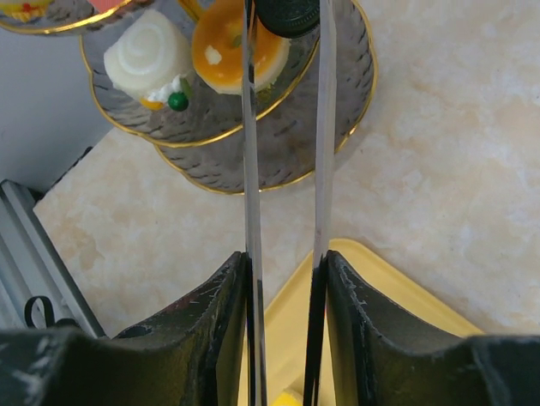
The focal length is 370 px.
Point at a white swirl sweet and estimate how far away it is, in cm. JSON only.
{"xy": [147, 59], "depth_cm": 25.3}
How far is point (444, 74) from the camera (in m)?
0.350
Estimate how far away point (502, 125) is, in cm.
32.3
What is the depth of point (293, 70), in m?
0.232
